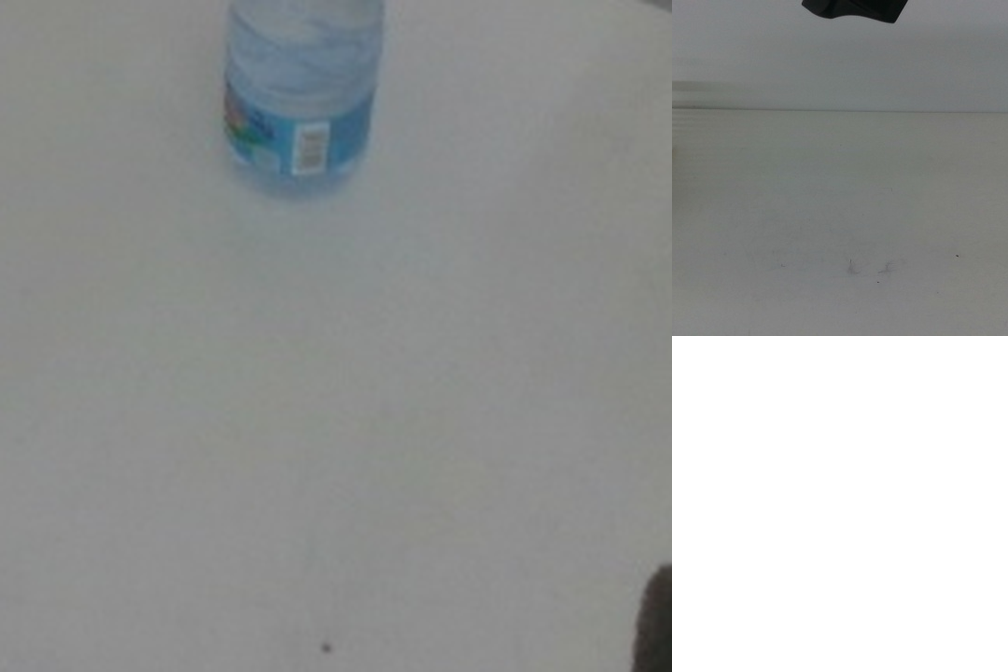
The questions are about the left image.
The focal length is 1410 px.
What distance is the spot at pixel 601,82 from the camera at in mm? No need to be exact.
671 millimetres
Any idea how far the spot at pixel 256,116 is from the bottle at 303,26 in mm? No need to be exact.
57 millimetres
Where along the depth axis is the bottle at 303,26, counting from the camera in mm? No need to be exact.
537 millimetres
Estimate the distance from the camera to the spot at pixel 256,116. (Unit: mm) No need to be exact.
583 millimetres
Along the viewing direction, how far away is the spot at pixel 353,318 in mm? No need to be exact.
599 millimetres
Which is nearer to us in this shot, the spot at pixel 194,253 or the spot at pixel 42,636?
the spot at pixel 42,636
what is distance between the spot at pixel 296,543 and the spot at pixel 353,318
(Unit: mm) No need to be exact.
104 millimetres
